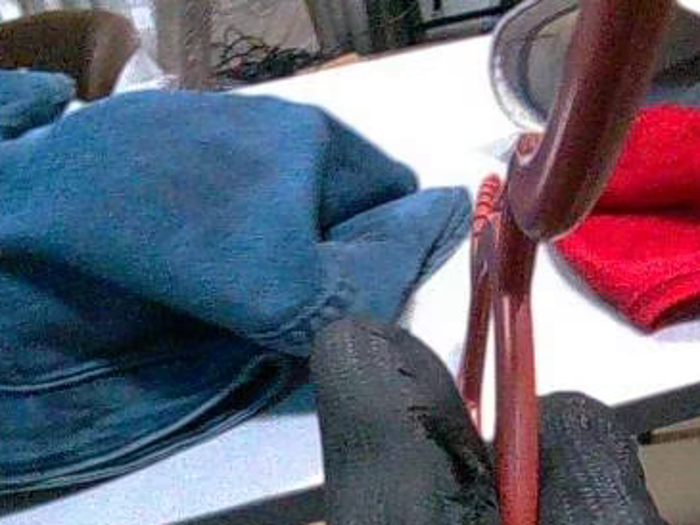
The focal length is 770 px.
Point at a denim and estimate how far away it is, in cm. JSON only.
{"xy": [139, 257], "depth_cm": 25.4}
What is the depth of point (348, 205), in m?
0.359
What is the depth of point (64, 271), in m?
0.261
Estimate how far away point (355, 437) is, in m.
0.072
